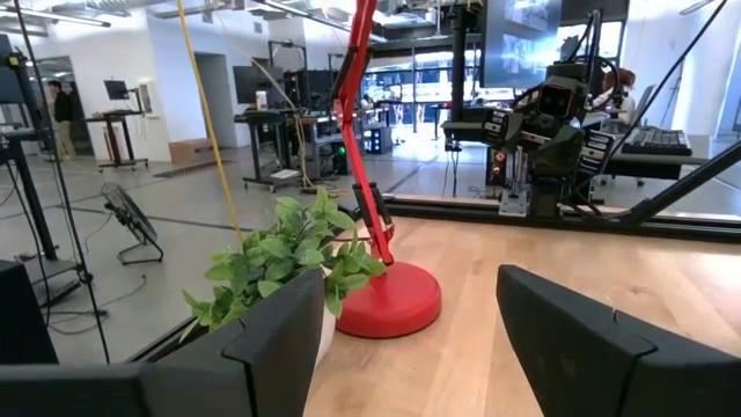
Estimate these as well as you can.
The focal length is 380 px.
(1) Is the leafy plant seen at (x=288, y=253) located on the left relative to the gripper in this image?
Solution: yes
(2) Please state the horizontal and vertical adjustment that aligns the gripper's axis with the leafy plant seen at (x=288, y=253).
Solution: left 77 mm and down 76 mm
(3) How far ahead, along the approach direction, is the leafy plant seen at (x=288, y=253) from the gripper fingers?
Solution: roughly 170 mm
